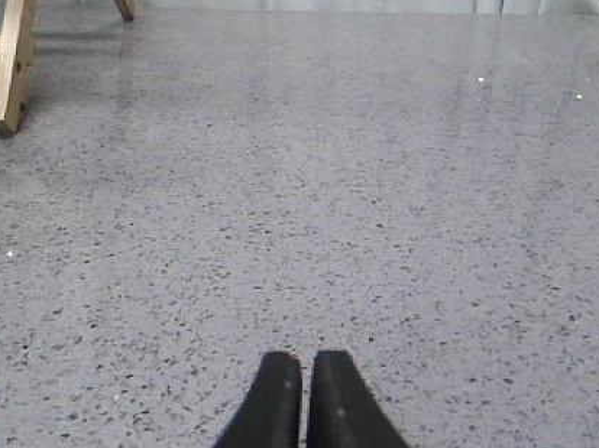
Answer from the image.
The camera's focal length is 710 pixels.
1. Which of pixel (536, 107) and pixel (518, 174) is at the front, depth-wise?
Pixel (518, 174)
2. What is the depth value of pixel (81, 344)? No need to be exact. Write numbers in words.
Two hundred forty-four millimetres
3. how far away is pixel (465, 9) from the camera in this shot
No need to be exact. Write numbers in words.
Six hundred sixty-seven millimetres
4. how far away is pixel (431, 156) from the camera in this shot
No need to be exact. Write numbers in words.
Three hundred seventy-six millimetres
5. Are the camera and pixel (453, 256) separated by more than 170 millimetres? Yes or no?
Yes
